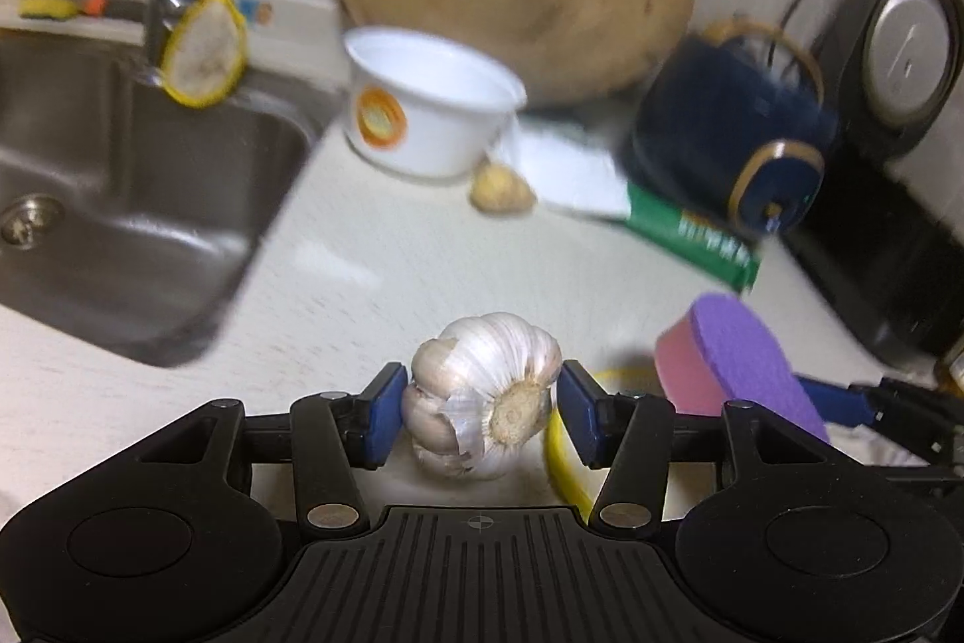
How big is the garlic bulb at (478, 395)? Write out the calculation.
Real span ≈ 4.9 cm
Opposite edges: (458, 478), (499, 313)
Span in pixels = √((499 - 458)² + (478 - 313)²) = 170 px
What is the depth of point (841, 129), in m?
0.535
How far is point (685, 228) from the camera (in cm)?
41.8
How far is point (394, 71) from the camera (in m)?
0.403
